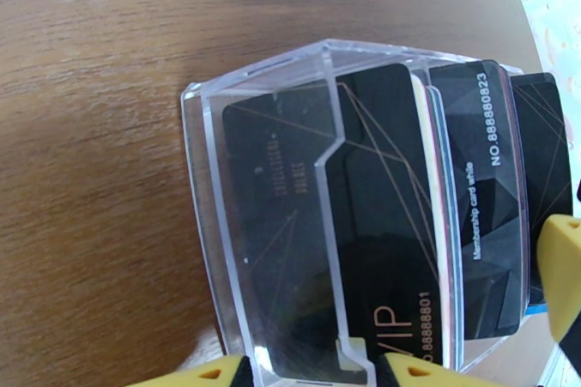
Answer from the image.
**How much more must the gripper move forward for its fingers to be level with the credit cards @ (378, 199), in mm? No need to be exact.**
15 millimetres

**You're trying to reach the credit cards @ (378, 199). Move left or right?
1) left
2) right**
2)

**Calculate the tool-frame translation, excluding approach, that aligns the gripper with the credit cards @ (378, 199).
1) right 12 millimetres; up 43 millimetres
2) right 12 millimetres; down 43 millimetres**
1)

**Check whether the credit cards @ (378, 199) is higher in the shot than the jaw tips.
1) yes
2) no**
1)

